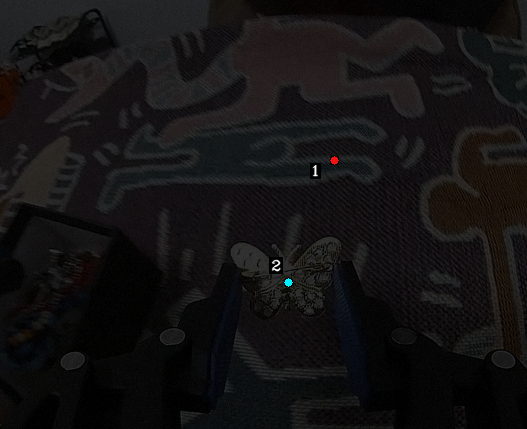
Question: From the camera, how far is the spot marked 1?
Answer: 9.4 inches.

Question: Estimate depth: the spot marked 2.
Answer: 5.1 inches.

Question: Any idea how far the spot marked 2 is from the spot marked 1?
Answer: 5.2 inches.

